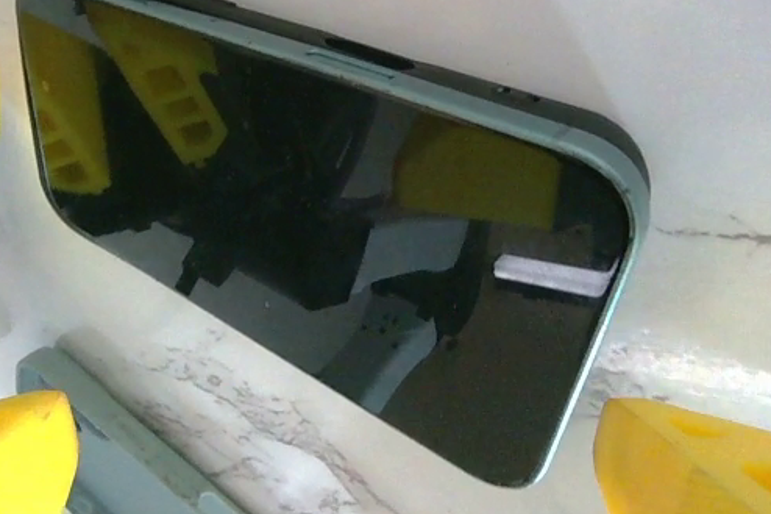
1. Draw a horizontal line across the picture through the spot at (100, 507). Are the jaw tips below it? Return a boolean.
false
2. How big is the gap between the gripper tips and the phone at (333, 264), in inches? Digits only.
1.4
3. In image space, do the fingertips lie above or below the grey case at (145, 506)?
above
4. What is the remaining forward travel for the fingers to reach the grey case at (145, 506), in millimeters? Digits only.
83
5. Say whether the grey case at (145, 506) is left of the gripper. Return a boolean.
true
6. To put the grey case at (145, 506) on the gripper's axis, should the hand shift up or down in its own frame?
down
